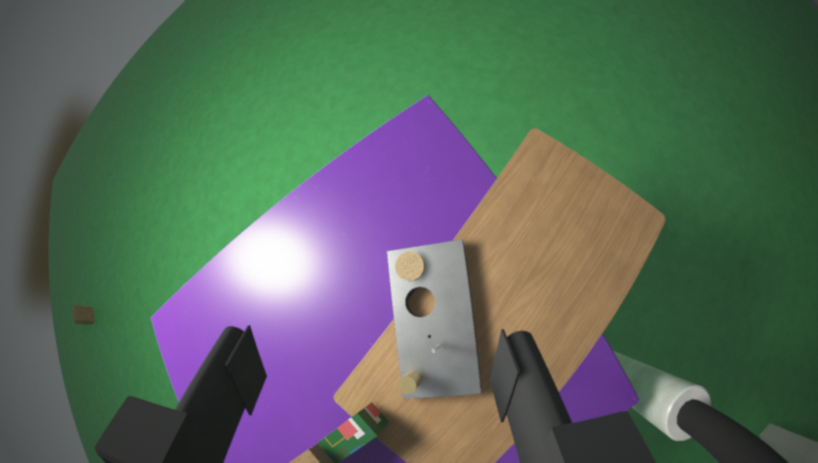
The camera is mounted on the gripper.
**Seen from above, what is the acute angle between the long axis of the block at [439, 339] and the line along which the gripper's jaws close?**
84 deg.

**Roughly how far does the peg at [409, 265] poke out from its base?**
0.7cm.

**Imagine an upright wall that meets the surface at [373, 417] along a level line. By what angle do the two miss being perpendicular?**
90 deg.

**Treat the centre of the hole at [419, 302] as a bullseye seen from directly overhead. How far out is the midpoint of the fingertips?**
7.0cm.

